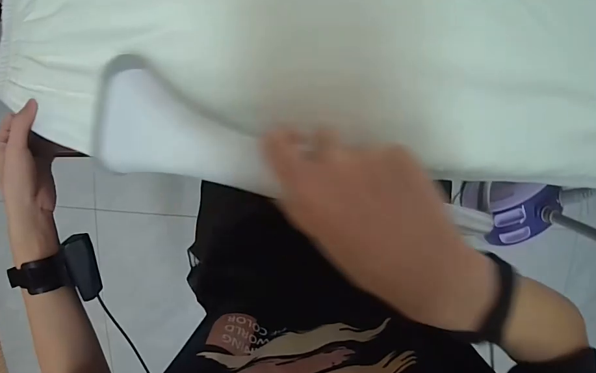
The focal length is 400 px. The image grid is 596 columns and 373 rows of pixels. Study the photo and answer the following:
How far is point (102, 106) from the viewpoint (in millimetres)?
307

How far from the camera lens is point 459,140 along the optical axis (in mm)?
349

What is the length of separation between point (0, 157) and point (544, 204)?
1.080 metres

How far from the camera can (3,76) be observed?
0.336m

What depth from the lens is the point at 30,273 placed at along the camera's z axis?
1.111ft

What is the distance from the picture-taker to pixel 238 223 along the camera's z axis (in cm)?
52.1

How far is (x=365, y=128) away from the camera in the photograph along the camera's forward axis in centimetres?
34.4

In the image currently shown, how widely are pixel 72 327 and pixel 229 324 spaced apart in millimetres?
176

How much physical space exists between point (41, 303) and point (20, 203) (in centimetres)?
10.8

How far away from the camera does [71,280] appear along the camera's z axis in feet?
1.209

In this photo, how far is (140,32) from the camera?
32.1 centimetres

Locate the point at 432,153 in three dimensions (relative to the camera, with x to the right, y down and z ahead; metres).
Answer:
(0.124, -0.030, 0.352)

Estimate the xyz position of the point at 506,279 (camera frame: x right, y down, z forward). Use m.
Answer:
(0.139, 0.060, 0.232)

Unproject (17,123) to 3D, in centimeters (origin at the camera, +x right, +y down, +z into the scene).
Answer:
(-28.2, -6.5, 32.7)

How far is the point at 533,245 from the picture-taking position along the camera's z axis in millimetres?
1236

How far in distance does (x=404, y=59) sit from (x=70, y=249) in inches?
14.80
